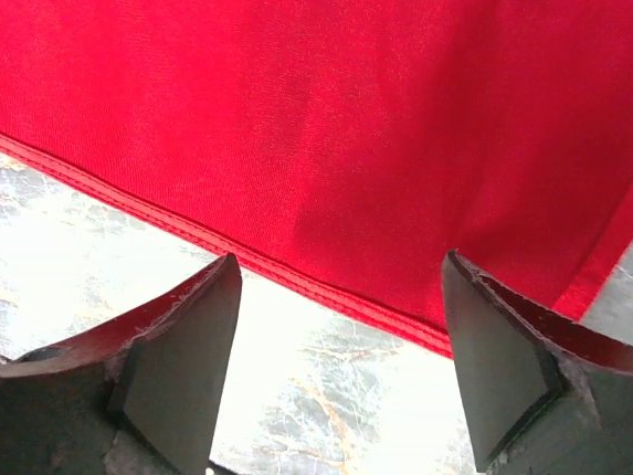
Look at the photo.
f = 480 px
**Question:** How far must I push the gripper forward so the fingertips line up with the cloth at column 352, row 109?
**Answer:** 3.7 centimeters ahead.

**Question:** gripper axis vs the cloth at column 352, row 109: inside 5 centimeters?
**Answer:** yes

